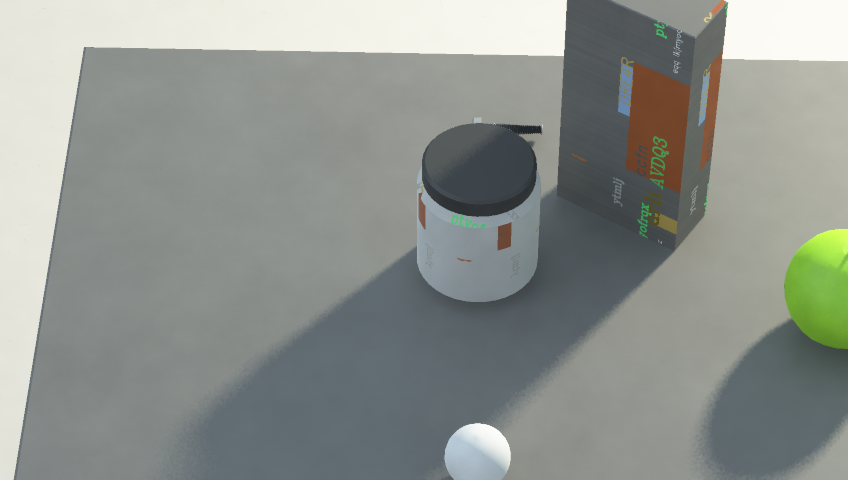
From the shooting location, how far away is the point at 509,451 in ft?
5.46

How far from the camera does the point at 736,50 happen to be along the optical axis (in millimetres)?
2903

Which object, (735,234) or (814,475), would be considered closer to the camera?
(814,475)

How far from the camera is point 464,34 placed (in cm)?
291.9

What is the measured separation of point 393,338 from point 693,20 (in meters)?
0.28

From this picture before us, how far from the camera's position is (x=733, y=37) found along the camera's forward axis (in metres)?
2.92

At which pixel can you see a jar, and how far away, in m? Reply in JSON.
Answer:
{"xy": [478, 212], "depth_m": 1.719}

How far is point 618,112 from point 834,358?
0.679ft

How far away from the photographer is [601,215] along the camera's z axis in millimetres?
1834

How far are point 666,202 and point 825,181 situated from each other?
13.4cm

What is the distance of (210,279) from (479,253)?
182mm

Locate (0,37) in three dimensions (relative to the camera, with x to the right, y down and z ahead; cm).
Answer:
(-44.6, -21.3, 291.5)

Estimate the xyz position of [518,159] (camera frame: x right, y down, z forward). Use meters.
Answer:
(0.059, -0.051, 1.738)

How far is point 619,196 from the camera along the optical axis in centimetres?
181.1

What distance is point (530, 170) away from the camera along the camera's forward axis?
5.681ft

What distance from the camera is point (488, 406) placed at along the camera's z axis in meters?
1.72
